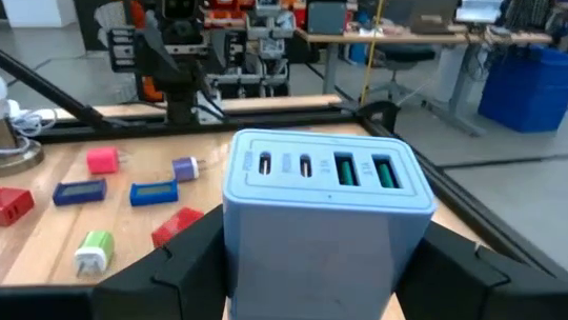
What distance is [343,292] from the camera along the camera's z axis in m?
0.087

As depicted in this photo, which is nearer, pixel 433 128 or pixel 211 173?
pixel 211 173

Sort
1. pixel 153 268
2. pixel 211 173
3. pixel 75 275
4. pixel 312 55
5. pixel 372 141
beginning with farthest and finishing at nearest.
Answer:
pixel 312 55
pixel 211 173
pixel 75 275
pixel 372 141
pixel 153 268

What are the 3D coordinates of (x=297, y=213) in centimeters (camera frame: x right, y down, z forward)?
(0.3, 1.1, 7.1)

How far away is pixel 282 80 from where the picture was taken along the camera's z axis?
232.3 centimetres

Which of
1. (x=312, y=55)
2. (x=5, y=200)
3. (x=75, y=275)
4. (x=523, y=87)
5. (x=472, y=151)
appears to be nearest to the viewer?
(x=75, y=275)

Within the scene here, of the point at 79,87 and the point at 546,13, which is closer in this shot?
the point at 79,87

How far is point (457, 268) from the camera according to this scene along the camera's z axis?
0.067 metres

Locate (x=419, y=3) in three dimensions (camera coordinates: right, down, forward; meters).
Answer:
(1.020, -1.182, 2.600)

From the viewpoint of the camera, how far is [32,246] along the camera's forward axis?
377 mm

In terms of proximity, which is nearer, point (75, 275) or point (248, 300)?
point (248, 300)

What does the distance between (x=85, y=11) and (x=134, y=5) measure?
6.051 feet

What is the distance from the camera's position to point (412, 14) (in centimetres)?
261.4

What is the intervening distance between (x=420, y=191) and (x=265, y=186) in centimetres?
3.3

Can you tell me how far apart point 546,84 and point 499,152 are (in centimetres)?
68.2

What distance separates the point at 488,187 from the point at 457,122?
93.9 cm

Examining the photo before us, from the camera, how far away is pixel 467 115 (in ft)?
10.596

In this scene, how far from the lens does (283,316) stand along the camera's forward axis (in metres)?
0.094

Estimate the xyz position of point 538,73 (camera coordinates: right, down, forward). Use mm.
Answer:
(1956, -669, 2671)

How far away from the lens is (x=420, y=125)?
9.709 ft

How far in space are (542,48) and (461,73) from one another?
0.574 metres

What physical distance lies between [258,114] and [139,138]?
0.241 metres

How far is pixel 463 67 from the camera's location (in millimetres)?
2841
